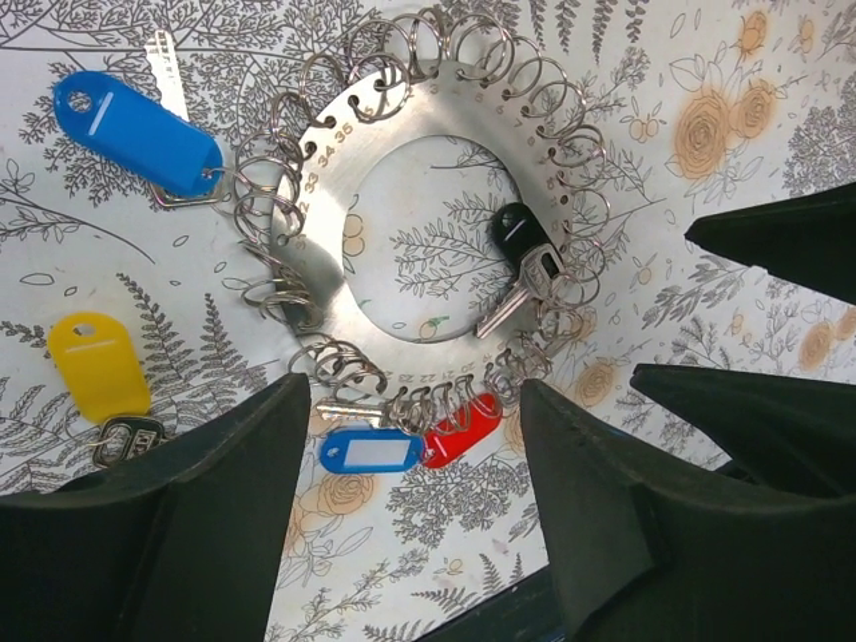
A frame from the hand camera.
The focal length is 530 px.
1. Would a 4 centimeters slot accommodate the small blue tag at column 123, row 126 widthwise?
Yes.
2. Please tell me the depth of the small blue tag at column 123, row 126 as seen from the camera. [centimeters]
Looks like 15.7 centimeters.
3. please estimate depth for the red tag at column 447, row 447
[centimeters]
Estimated at 25.4 centimeters.
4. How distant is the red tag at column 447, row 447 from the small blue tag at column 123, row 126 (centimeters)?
It's about 18.5 centimeters.
